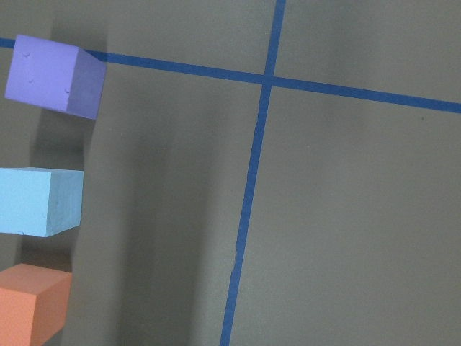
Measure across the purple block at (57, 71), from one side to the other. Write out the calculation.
Physical span: about 6.0 cm
Edges: (49, 109), (63, 44)
Span in pixels = sqrt((63 - 49)^2 + (109 - 44)^2) = 66 px
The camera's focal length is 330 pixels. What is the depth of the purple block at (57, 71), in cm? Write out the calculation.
Depth = focal length * physical span / span in pixels = 330 * 6.0 / 66 = 30.0 cm
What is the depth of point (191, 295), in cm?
36.2
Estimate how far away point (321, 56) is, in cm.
35.0
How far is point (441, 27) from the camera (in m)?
0.343
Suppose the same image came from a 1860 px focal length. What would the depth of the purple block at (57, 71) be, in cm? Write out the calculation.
Depth = focal length * physical span / span in pixels = 1860 * 6.0 / 66 = 169.1 cm
